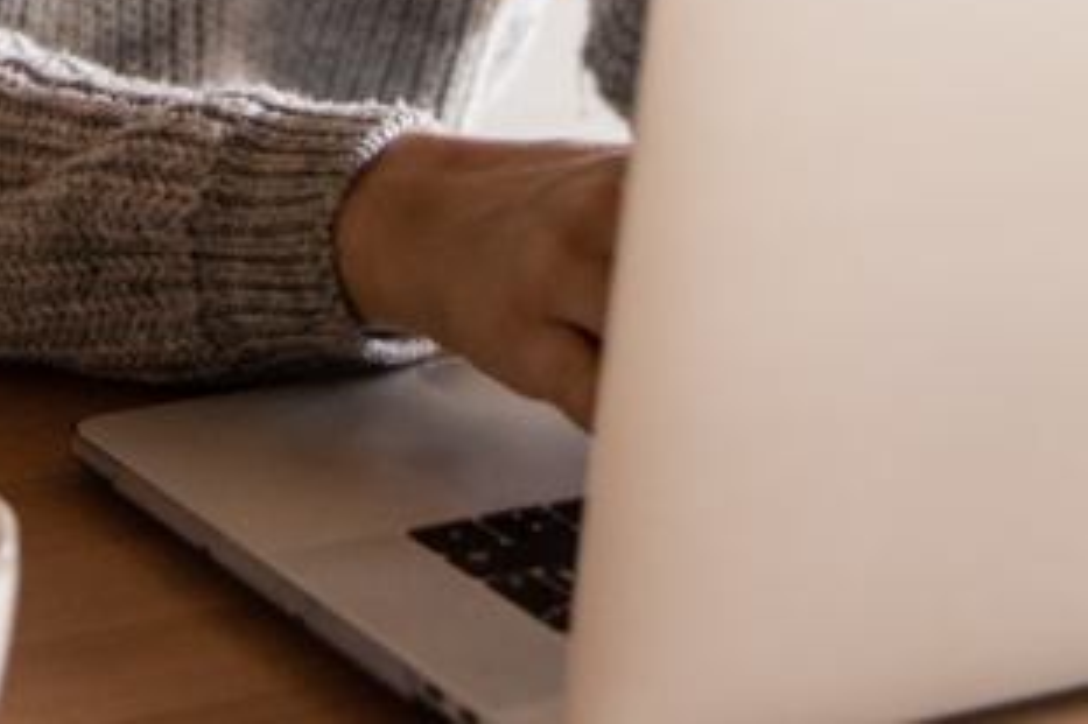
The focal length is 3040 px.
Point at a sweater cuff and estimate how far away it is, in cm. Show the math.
Location: (292, 243)
Edge pixels: (274, 375), (306, 110)
Span in pixels = √((306 - 274)² + (375 - 110)²) = 267 px
True span ≈ 8.3 cm
Depth = focal length · true span / span in pixels = 3040 · 8.3 / 267 = 94.5 cm
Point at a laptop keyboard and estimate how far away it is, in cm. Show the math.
Location: (516, 554)
Edge pixels: (414, 529), (571, 571)
Span in pixels = √((571 - 414)² + (571 - 529)²) = 163 px
True span ≈ 4.4 cm
Depth = focal length · true span / span in pixels = 3040 · 4.4 / 163 = 82.1 cm
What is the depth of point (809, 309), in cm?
67.9
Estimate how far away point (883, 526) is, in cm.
70.2
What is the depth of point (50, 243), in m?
0.981
